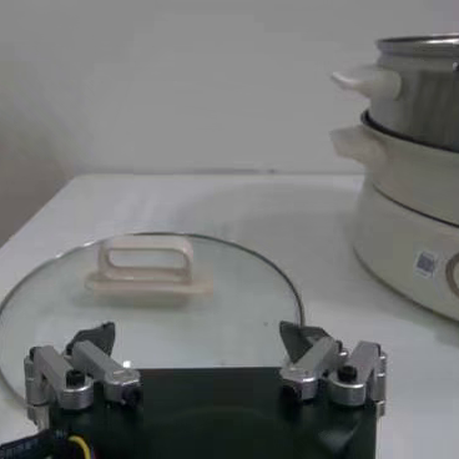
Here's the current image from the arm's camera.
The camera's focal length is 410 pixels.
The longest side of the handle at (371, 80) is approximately 5.3 cm.
